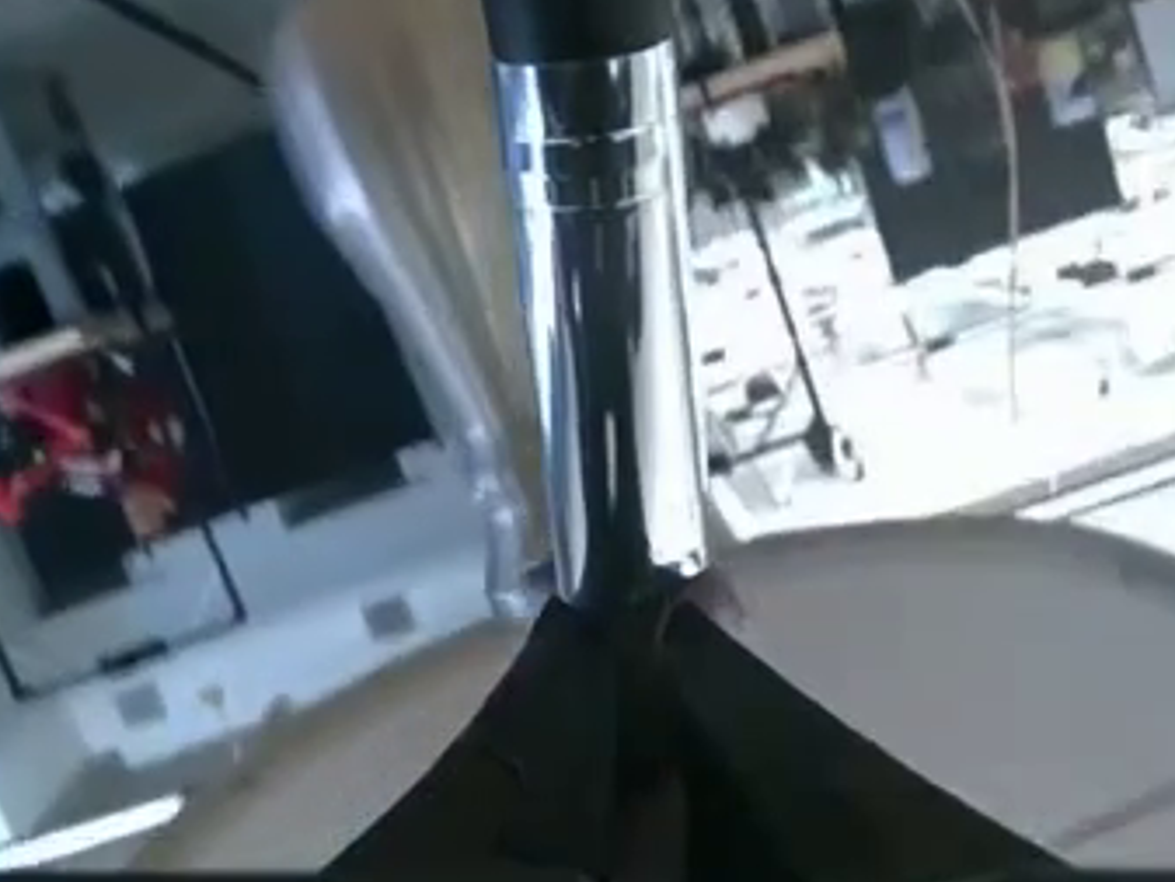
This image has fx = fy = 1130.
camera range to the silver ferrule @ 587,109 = 9 cm
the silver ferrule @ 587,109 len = 5 cm
